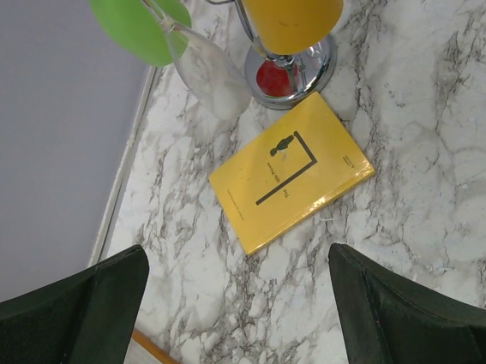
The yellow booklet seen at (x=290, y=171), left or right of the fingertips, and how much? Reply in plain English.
Looks like 61 mm right.
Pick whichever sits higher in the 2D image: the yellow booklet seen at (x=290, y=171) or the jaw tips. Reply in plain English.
In the 2D image, the yellow booklet seen at (x=290, y=171) appears higher than the jaw tips.
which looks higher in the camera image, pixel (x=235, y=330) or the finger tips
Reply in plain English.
The finger tips are higher in the camera image.
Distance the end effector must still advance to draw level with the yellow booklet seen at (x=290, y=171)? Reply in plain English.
Something like 271 mm.
